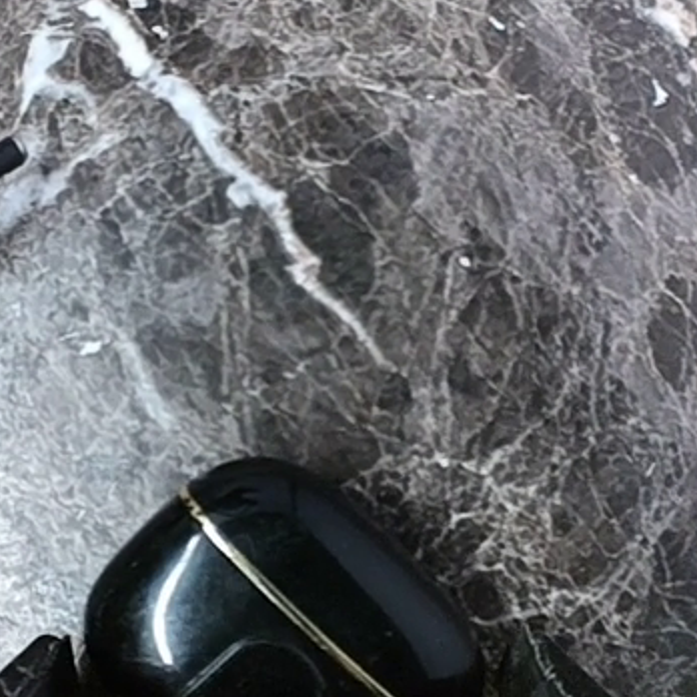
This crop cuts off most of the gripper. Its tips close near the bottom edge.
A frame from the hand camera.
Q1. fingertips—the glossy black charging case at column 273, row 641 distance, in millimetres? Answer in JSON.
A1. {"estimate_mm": 17}

